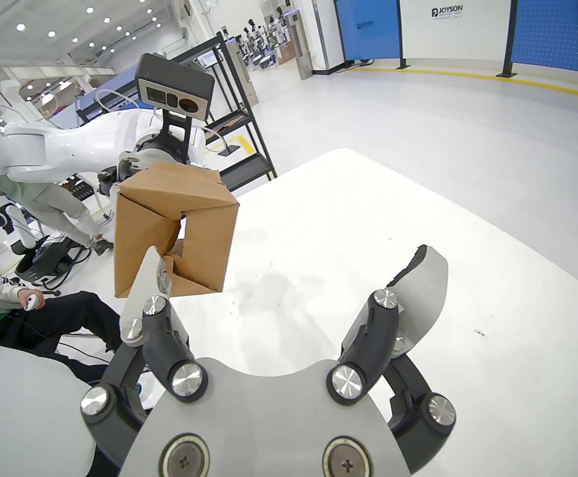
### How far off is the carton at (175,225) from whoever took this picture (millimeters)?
~163 mm

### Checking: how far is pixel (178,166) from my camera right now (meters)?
~0.228 m

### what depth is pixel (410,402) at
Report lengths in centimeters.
~7.0 cm

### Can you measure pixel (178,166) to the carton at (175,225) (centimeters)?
~9.6 cm

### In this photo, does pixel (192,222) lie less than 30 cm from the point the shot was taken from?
Yes

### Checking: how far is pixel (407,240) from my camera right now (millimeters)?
~356 mm

